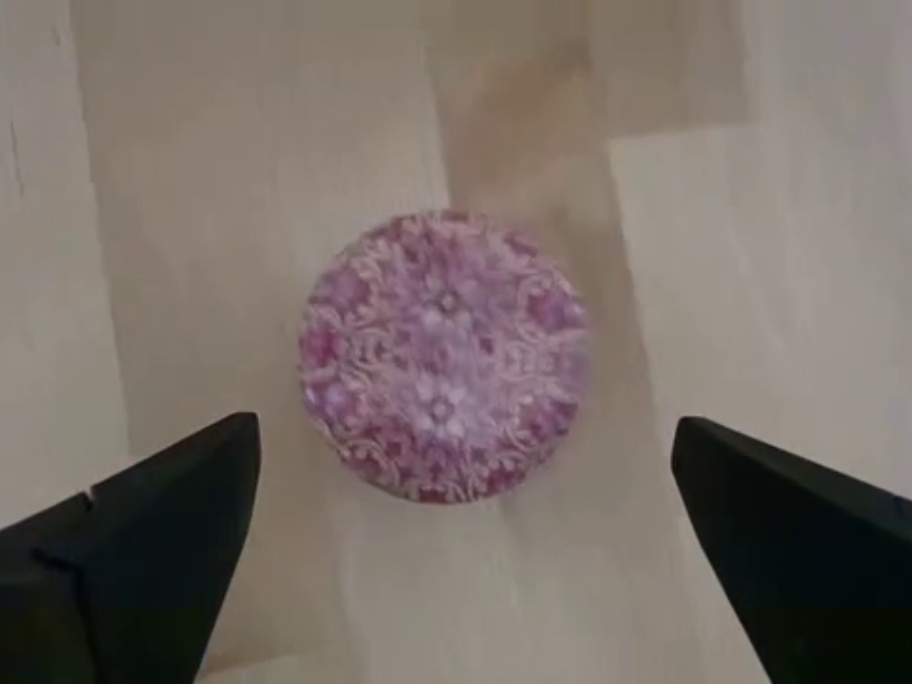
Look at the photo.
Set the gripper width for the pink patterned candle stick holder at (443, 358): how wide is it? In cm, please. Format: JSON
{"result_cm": 6.2}

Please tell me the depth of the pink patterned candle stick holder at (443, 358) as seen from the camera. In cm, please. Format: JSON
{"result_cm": 13.2}

